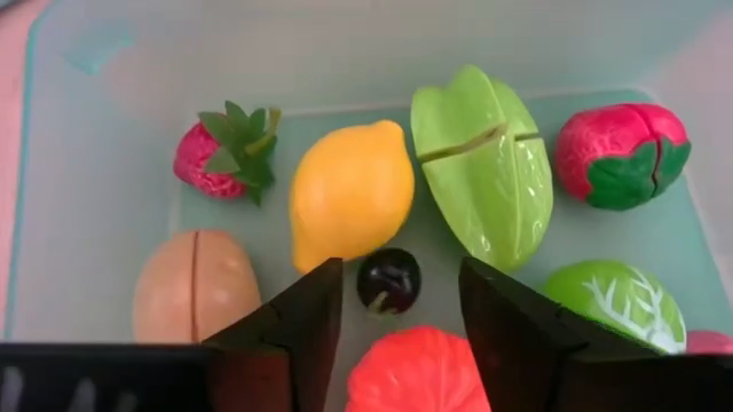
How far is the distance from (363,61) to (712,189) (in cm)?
17.7

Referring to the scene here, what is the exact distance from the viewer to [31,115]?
16.3 cm

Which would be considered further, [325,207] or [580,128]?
[580,128]

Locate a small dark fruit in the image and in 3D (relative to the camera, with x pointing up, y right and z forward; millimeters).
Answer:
[389,280], at (-26, 7, 137)

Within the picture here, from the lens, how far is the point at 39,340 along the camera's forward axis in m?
0.140

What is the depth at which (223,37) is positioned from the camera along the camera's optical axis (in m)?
0.179

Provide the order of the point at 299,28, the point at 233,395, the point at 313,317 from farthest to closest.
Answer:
1. the point at 299,28
2. the point at 313,317
3. the point at 233,395

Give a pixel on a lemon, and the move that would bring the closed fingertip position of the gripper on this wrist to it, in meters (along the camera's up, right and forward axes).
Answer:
[349, 195], offset (0.024, -0.017, 0.014)

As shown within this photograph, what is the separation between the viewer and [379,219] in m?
0.128

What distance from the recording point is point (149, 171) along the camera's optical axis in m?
0.160

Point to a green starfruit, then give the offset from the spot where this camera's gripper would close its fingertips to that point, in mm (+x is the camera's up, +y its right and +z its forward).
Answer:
[481, 160], offset (36, 29, 19)

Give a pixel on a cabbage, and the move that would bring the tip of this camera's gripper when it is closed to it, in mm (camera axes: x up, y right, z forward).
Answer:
(613,303), offset (-10, 66, 5)

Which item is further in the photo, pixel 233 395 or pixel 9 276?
pixel 9 276

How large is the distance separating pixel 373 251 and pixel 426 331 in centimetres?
3.9

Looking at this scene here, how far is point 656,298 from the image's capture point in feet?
0.381

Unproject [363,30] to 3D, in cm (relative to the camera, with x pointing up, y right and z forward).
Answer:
(9.0, -0.3, 18.5)

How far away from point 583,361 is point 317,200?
8.8 centimetres

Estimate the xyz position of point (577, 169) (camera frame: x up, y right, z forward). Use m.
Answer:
(0.016, 0.082, 0.145)

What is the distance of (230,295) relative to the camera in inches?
4.51

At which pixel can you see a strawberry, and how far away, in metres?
(223,155), 0.132 metres

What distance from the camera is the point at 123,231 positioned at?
0.501ft

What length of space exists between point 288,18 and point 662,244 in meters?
0.206
